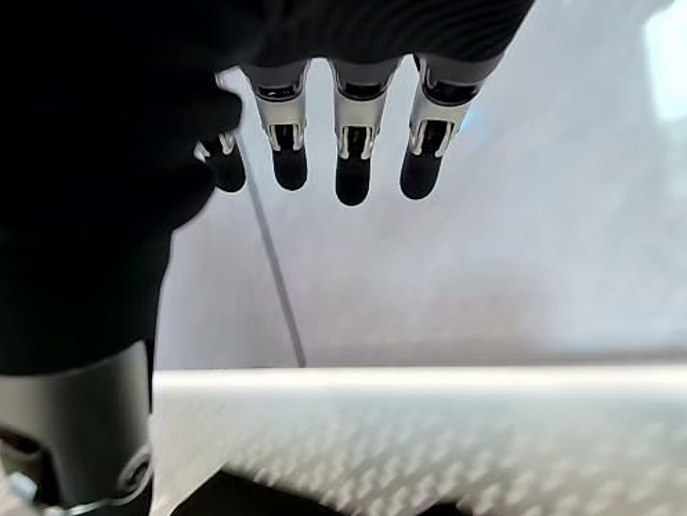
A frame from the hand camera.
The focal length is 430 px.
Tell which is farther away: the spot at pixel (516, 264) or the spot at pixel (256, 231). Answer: spot at pixel (256, 231)
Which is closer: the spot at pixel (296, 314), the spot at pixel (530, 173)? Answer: spot at pixel (530, 173)
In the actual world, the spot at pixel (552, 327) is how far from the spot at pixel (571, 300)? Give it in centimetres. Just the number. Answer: 3.4
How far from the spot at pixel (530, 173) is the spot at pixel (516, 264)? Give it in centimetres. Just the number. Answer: 9.6
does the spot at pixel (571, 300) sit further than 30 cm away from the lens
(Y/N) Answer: Y
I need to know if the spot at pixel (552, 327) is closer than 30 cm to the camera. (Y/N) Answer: N
